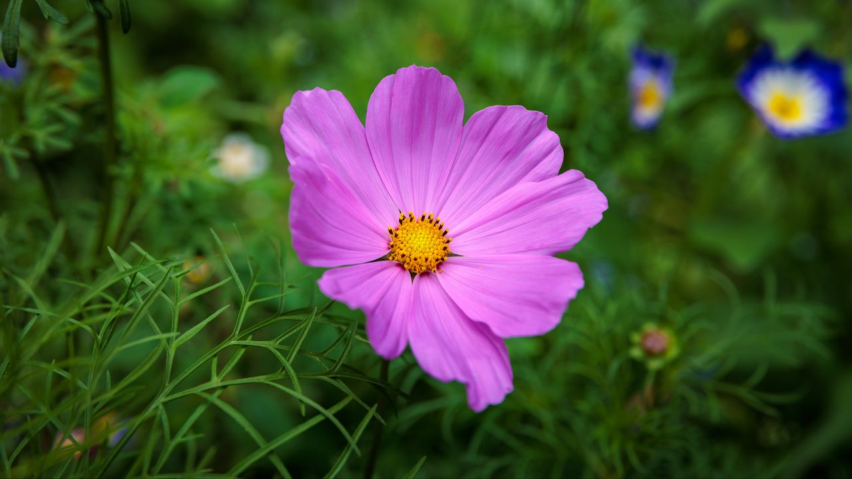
Query: Grasp planning: width of the yellow disk floret at 419,243 (metres)? Format: JSON
Result: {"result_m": 0.014}
Query: Of the two, the blue and white flower at 649,86 and the pink petal at 533,217, which is closest to the camera? Format: JSON
Result: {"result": "pink petal"}
Query: Okay, the narrow green leaf at 283,439 versus the yellow disk floret at 419,243: which one's closer to the camera? Format: JSON
Result: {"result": "narrow green leaf"}
Query: Give me the longest visible dimension of the pink petal at 533,217. Answer in metres. Format: JSON
Result: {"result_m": 0.035}
